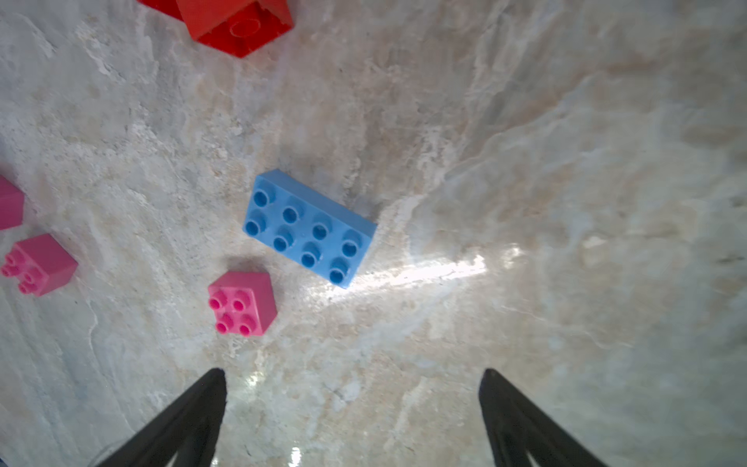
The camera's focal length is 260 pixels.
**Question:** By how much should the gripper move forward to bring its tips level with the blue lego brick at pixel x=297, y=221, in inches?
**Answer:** ~2 in

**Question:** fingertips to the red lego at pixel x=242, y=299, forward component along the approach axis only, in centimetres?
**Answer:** ~6 cm

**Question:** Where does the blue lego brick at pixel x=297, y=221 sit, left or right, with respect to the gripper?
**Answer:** left

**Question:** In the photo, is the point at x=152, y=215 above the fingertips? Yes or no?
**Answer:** yes

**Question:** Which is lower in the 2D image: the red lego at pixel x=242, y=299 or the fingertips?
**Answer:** the fingertips

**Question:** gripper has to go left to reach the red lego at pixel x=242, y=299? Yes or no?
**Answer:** yes

